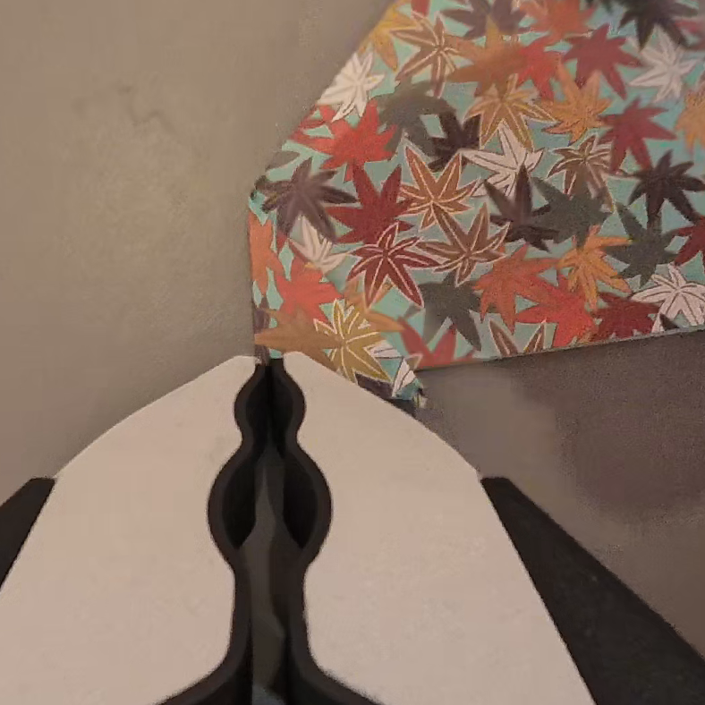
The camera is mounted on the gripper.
distance the paper at (512, 156) and the surface at (64, 335)
(in inches) Leave out the unit.
Answer:
4.1
Can you tell how far the paper at (512, 156) is from the camera? (in inches) Leave out the unit.
Answer:
6.6
Let me know the depth of the surface at (104, 360). (in inches) Leave out the unit.
Answer:
5.5
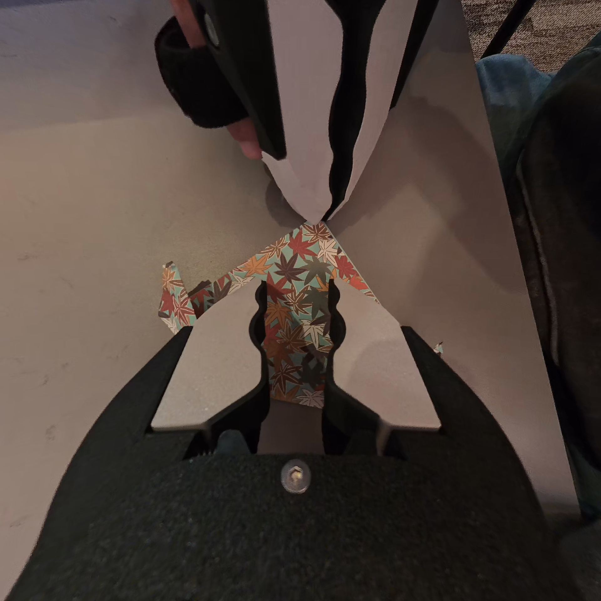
distance the grey table at (81, 227) and the surface at (69, 166)
(in inches) Leave out the unit.
Answer:
1.6
Can you tell how far the grey table at (81, 227) is from the camera? (in inches) Leave out the unit.
Answer:
5.9
Let me know the depth of the surface at (287, 63). (in inches) Leave out the unit.
Answer:
2.8
